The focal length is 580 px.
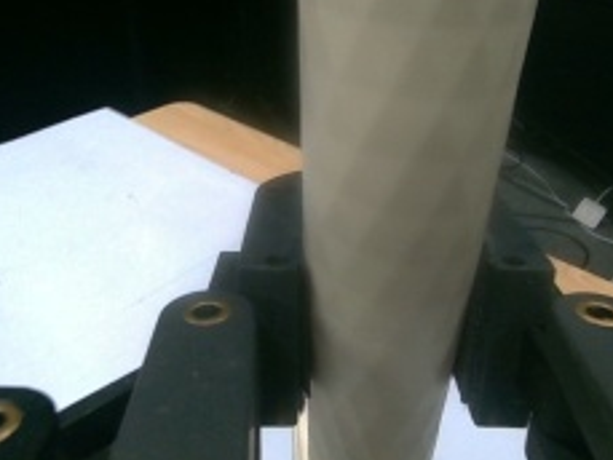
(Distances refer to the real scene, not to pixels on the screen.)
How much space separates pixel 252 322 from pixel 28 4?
1200 mm

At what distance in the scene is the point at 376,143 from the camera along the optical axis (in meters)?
0.061

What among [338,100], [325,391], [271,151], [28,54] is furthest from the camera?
[28,54]

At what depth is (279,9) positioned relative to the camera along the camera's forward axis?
1.554 m

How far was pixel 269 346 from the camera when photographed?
8.0 centimetres

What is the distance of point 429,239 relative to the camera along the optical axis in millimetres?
67

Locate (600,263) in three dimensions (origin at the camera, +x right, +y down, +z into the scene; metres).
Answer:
(0.754, 0.085, 1.467)

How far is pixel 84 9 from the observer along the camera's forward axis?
1177 millimetres

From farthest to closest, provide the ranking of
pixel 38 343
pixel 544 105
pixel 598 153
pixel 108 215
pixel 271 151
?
pixel 544 105 → pixel 598 153 → pixel 271 151 → pixel 108 215 → pixel 38 343

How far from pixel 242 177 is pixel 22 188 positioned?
17.9 centimetres

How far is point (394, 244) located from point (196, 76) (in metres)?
1.533

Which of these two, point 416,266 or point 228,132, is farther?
point 228,132

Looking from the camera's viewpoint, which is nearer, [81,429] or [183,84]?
[81,429]

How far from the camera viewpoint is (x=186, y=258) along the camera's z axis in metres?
0.411

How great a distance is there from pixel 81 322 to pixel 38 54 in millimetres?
935

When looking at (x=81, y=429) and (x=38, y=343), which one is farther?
(x=38, y=343)

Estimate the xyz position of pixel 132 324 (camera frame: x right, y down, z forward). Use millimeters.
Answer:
(-105, 57, 358)

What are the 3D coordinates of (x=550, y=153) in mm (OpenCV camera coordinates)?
(778, -244, 1823)

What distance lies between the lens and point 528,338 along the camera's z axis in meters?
0.077

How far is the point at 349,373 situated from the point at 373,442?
0.014 m

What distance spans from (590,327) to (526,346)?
0.012 m

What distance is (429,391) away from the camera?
84mm

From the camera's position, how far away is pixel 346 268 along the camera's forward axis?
2.83 inches
